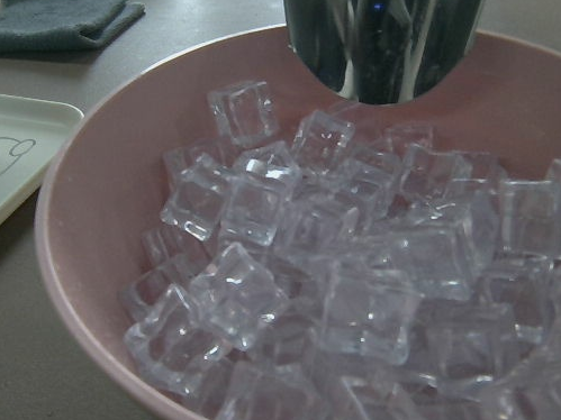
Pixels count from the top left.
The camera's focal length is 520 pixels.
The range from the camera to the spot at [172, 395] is 15.3 cm.
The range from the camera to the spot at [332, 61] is 18.6 cm.
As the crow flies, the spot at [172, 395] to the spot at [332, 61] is 12.3 cm.
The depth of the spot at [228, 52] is 22.7 cm.
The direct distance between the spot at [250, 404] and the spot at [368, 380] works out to 3.5 cm.
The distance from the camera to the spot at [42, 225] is 14.6 cm.
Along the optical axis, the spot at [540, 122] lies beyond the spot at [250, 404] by 6.0 cm.
